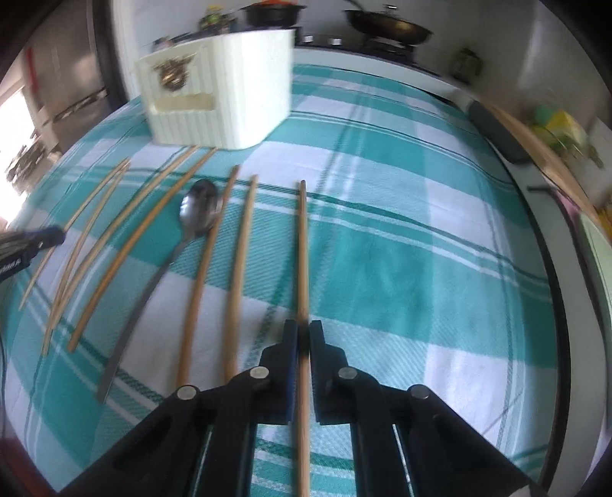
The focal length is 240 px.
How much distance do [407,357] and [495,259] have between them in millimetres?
133

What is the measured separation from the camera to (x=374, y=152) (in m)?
0.227

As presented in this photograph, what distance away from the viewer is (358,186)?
19.3cm

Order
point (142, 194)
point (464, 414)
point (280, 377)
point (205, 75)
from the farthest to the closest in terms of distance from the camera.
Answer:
1. point (142, 194)
2. point (205, 75)
3. point (464, 414)
4. point (280, 377)

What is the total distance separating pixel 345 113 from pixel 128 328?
353 millimetres

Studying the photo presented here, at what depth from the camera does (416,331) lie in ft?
0.416

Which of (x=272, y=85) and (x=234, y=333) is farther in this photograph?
(x=272, y=85)

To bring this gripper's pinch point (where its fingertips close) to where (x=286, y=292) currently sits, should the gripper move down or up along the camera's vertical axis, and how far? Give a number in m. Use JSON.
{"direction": "up", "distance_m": 0.020}

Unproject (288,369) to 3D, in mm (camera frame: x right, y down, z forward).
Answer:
(-4, 36, 74)

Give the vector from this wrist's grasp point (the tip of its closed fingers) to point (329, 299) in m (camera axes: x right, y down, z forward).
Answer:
(0.015, -0.016, 0.008)

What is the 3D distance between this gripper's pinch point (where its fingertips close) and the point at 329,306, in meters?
0.020

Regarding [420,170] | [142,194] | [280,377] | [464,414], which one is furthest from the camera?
[420,170]

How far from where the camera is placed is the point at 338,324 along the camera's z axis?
0.130m

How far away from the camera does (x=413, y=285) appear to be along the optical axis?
0.144 meters

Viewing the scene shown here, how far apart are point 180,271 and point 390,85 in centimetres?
58.3

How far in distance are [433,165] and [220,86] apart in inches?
9.46

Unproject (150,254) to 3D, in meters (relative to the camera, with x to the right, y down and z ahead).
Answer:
(-0.112, -0.007, 0.148)

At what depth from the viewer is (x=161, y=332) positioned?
0.395 feet

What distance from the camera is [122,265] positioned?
142 millimetres

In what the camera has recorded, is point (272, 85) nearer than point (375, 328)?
No

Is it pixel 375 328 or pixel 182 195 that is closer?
pixel 375 328

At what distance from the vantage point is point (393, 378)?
0.113 metres

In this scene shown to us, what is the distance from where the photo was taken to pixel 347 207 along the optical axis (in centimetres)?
17.8

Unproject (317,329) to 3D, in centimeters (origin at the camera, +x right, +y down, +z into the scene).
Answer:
(0.8, 3.1, 10.8)

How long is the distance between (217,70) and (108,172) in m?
0.195

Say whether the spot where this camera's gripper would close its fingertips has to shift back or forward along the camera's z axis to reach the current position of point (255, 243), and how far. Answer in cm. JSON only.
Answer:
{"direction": "forward", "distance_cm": 2.8}

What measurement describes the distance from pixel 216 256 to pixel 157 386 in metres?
0.093
